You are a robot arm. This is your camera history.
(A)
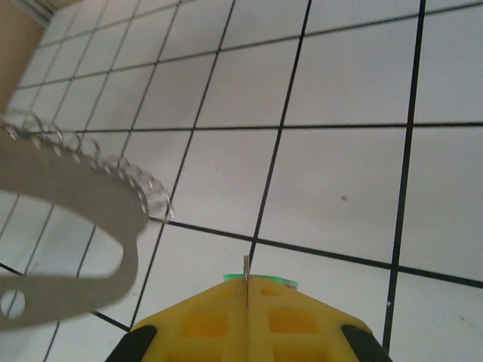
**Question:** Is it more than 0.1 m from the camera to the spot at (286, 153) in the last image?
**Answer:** Yes

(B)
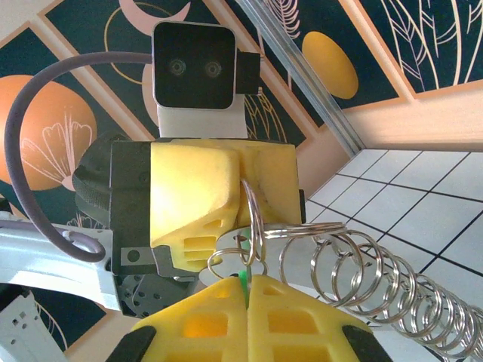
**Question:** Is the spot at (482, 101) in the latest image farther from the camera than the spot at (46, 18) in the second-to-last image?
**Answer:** No

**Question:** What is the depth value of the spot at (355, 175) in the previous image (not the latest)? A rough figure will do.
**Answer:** 0.22 m

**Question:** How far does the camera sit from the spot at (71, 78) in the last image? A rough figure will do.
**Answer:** 0.68 m

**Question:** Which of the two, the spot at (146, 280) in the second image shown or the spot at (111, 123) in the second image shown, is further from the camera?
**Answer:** The spot at (111, 123) in the second image shown

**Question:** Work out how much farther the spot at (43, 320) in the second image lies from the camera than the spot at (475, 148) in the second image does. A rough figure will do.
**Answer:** 0.22 m

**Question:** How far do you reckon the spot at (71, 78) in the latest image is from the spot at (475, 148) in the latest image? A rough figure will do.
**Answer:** 0.84 m

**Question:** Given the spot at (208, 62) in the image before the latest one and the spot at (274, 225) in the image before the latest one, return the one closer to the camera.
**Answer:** The spot at (274, 225) in the image before the latest one

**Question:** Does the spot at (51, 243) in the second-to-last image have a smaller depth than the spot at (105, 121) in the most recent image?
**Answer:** Yes

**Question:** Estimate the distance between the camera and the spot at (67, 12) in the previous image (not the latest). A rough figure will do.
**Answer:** 0.61 m

